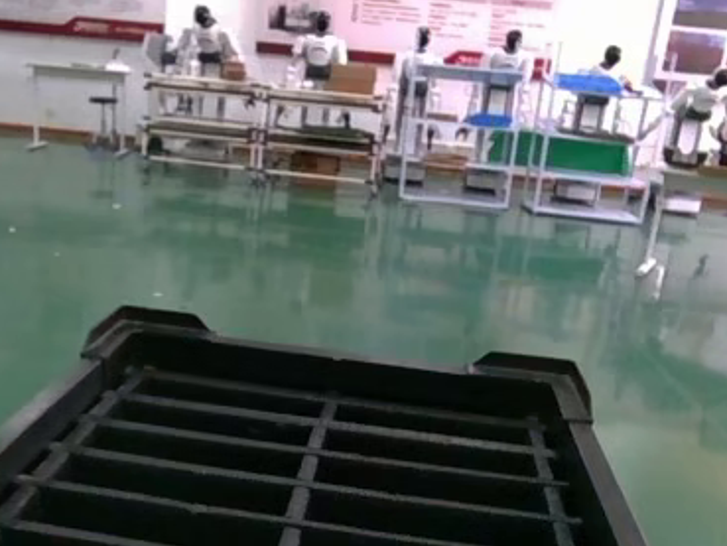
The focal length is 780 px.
Find the distance between the point at (434,466) and the point at (231,144). In feet, please. Reply in plain English.
Answer: I'd say 18.9 ft.
Tell me the distance between the point at (18,129) and the point at (485,300). In feet, please. Reply in plain English.
Answer: Somewhere around 15.0 ft.
Report the depth value at the point at (434,466). In feet, please. Reply in plain English.
Answer: Its depth is about 1.5 ft.
Find the distance between the point at (231,144) and the camera. In feet, please. Reply in plain English.
Answer: Close to 19.7 ft.
